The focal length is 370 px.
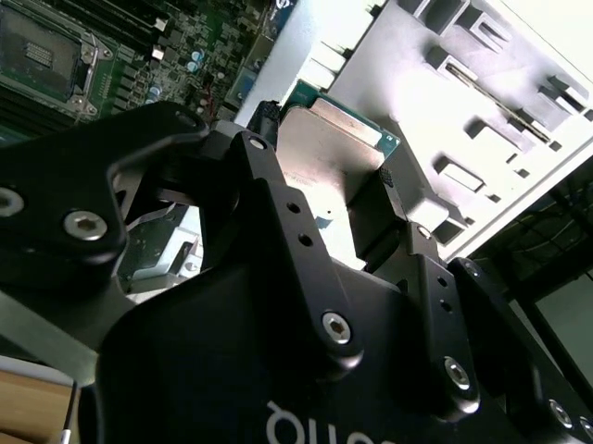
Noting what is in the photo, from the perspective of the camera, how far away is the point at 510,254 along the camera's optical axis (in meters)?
1.615

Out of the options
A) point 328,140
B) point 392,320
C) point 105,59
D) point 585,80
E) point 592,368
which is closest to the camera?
point 392,320

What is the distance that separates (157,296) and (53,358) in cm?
2.0

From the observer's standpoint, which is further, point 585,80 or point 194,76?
point 585,80

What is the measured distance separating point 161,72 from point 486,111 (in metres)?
0.302

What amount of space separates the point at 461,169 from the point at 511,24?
0.136 m

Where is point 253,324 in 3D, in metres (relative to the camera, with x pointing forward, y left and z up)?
(0.070, 0.008, -0.020)

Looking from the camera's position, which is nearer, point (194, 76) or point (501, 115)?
point (194, 76)

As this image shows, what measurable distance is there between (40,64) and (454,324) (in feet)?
1.188

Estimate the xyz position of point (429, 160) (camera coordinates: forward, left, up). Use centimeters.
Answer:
(38.5, -14.1, 6.3)

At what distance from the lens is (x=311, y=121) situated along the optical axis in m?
0.135

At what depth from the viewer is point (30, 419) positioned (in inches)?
42.06

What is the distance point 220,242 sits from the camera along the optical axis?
0.104 meters

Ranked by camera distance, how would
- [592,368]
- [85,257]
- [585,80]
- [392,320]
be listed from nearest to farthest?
[85,257], [392,320], [585,80], [592,368]

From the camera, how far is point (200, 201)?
0.359 feet

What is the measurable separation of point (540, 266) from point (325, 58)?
1780mm

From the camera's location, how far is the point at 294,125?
5.35 inches

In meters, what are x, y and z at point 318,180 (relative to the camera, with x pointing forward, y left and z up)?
(0.151, -0.010, 0.016)

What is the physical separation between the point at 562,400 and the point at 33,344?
11.7cm

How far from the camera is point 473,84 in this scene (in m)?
0.334

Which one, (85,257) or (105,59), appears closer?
(85,257)

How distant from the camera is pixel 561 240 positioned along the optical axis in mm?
1579

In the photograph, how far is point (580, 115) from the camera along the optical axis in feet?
1.192
